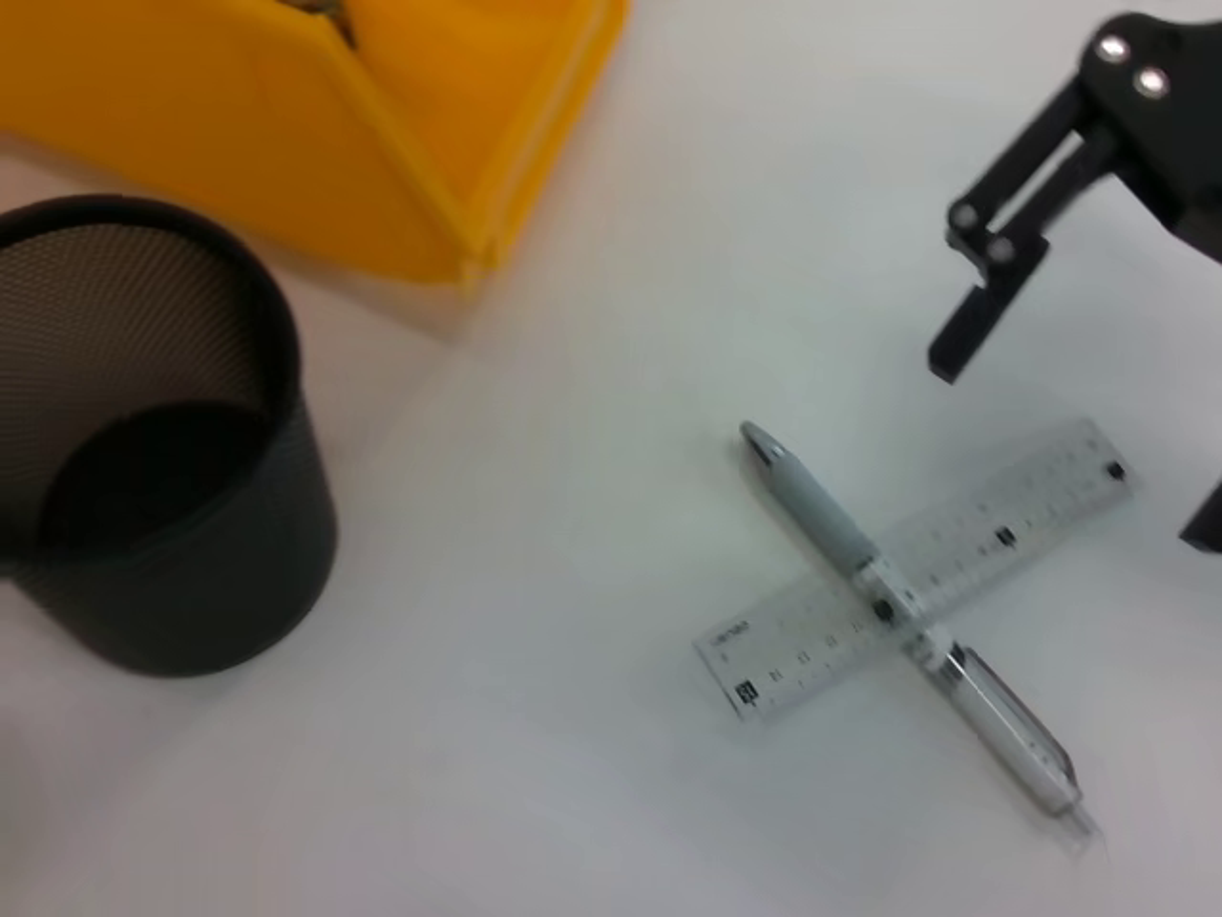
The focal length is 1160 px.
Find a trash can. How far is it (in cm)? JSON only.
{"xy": [163, 377], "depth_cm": 31.7}
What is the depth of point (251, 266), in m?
0.25
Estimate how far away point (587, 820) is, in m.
0.31
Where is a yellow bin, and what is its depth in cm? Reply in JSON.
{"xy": [392, 157], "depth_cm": 28.6}
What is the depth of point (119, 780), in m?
0.30
